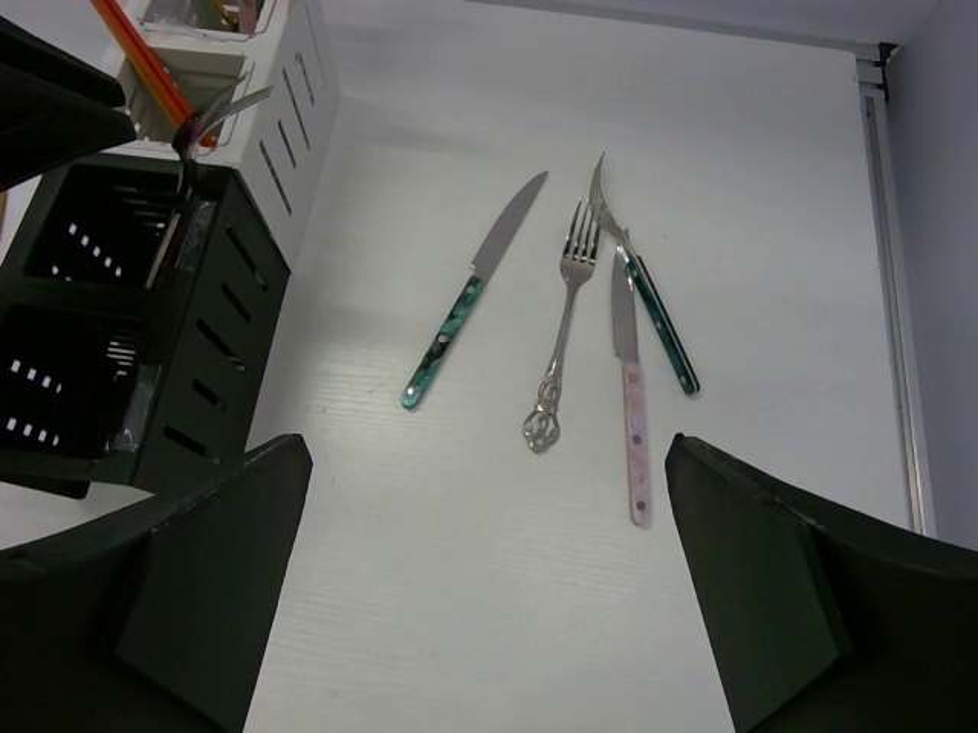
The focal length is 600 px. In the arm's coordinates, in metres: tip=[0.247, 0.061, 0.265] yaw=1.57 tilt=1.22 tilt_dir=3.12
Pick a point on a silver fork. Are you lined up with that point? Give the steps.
Silver fork: at (541, 428)
Spot straight below the gripper: (474, 540)
Offset right in the image ≈ 0.048 m
Offset up in the image ≈ 0.078 m
Image right, in the arm's axes = (cos(yaw), sin(yaw)) = (cos(1.57), sin(1.57)) = (0.001, 1.000)
Image up, in the arm's axes = (-sin(yaw), cos(yaw)) = (-1.000, 0.001)
Move = offset right * image right + offset up * image up = 0.048 * (0.001, 1.000) + 0.078 * (-1.000, 0.001) = (-0.078, 0.048) m
Target = tip + move = (0.247, 0.061) + (-0.078, 0.048) = (0.169, 0.109) m
Distance to move = sqrt((-0.078)^2 + 0.048^2) = 0.092 m
Lined up (within 0.02 m)? 0.092 >= 0.02, so no
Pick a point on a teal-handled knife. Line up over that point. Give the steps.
Teal-handled knife: at (508, 225)
Spot straight below the gripper: (474, 540)
Offset right in the image ≈ 0.026 m
Offset up in the image ≈ 0.246 m
Image right, in the arm's axes = (cos(yaw), sin(yaw)) = (cos(1.57), sin(1.57)) = (0.001, 1.000)
Image up, in the arm's axes = (-sin(yaw), cos(yaw)) = (-1.000, 0.001)
Move = offset right * image right + offset up * image up = 0.026 * (0.001, 1.000) + 0.246 * (-1.000, 0.001) = (-0.246, 0.026) m
Target = tip + move = (0.247, 0.061) + (-0.246, 0.026) = (0.001, 0.087) m
Distance to move = sqrt((-0.246)^2 + 0.026^2) = 0.247 m
Lined up before moving (within 0.02 m)? 0.247 >= 0.02, so no
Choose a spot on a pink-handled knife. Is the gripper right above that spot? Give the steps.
Pink-handled knife: at (622, 297)
Spot straight below the gripper: (474, 540)
Offset right in the image ≈ 0.114 m
Offset up in the image ≈ 0.182 m
Image right, in the arm's axes = (cos(yaw), sin(yaw)) = (cos(1.57), sin(1.57)) = (0.001, 1.000)
Image up, in the arm's axes = (-sin(yaw), cos(yaw)) = (-1.000, 0.001)
Move = offset right * image right + offset up * image up = 0.114 * (0.001, 1.000) + 0.182 * (-1.000, 0.001) = (-0.182, 0.114) m
Target = tip + move = (0.247, 0.061) + (-0.182, 0.114) = (0.065, 0.175) m
Distance to move = sqrt((-0.182)^2 + 0.114^2) = 0.215 m
Lined up (within 0.02 m)? 0.215 >= 0.02, so no
